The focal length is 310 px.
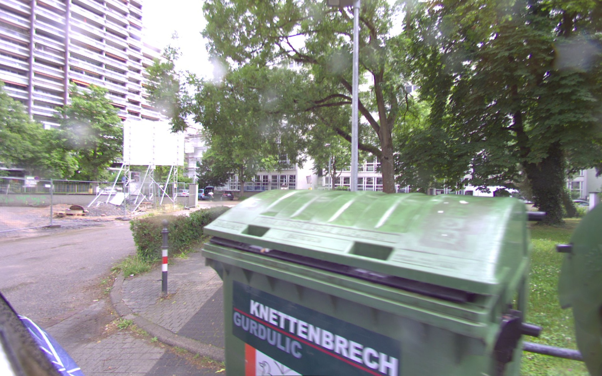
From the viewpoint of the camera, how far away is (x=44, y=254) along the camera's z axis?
7.95m

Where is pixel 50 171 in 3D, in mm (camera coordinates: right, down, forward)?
(-39319, -2355, 49909)

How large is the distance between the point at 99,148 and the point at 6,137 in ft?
32.3

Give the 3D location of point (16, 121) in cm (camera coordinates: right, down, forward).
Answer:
(-3041, -689, 3403)

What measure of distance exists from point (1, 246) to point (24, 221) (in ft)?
32.2

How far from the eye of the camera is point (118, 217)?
18.8 m

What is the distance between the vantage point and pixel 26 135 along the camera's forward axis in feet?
112

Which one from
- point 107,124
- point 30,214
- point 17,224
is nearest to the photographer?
point 17,224

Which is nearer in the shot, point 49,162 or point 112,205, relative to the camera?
point 112,205

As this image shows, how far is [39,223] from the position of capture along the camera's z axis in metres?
16.1

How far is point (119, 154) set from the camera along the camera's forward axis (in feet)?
99.1

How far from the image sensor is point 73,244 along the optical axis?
9.56m

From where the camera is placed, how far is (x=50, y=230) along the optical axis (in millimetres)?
13103

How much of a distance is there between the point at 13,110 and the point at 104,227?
3083 centimetres

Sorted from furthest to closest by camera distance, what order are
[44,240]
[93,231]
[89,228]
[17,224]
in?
[17,224] → [89,228] → [93,231] → [44,240]

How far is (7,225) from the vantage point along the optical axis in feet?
49.4

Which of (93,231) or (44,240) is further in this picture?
(93,231)

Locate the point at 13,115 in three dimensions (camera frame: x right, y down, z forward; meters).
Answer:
(-31.32, -7.73, 34.62)

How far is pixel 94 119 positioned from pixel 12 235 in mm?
23777

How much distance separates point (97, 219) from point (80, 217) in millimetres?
888

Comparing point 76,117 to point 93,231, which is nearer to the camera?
point 93,231

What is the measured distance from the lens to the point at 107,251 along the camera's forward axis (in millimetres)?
8324

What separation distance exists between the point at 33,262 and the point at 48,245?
2.76m
